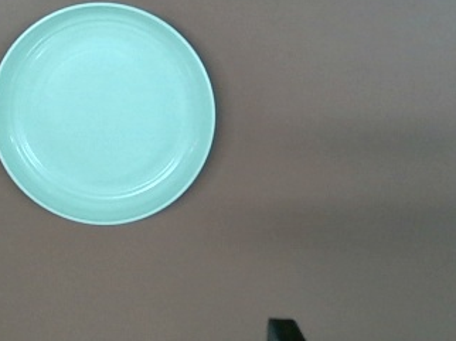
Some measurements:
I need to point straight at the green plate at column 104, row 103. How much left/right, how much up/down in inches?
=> 1.0in to the left, then 1.8in up
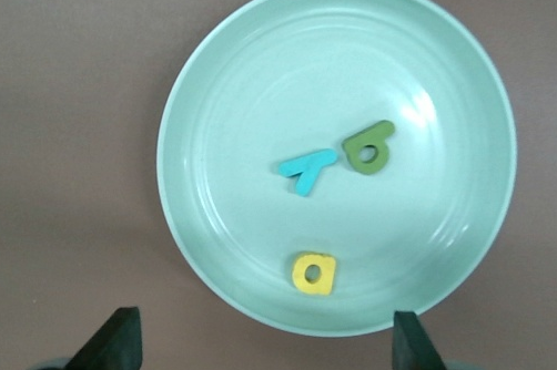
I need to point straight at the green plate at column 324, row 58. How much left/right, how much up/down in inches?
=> 1.0in to the right, then 4.3in up
